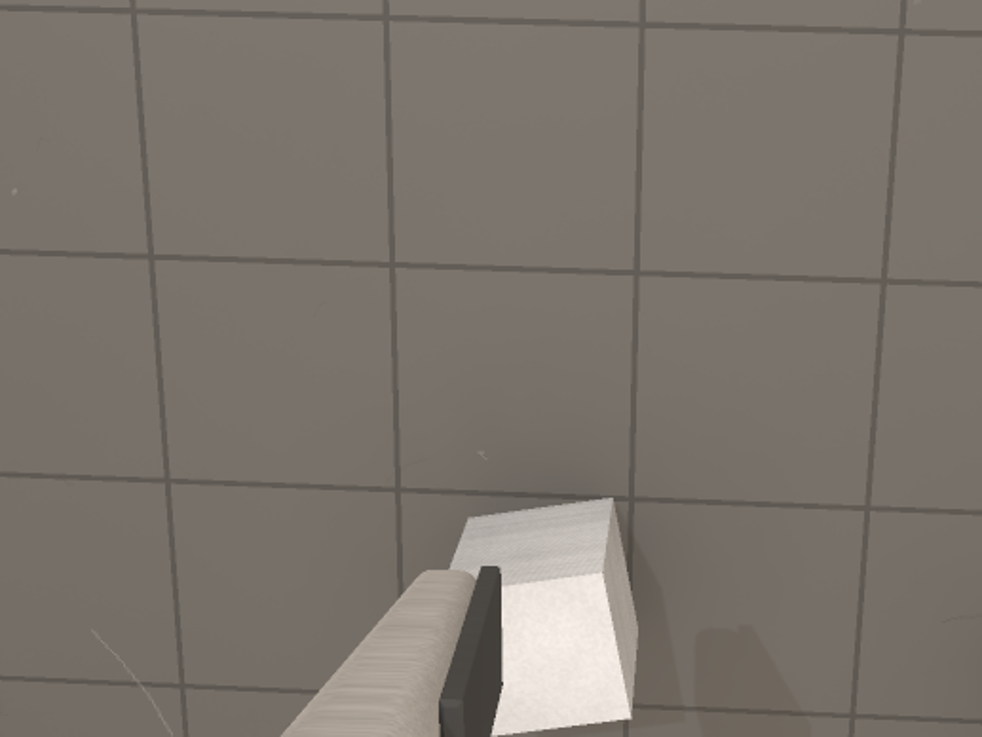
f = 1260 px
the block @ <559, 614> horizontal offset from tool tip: 2.8 cm to the left.
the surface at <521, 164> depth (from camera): 21.4 cm.
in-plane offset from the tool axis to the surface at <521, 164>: 3.6 cm to the left and 3.5 cm up.
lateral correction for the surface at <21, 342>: 12.7 cm to the left.
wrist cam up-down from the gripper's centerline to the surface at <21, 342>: 0.2 cm up.
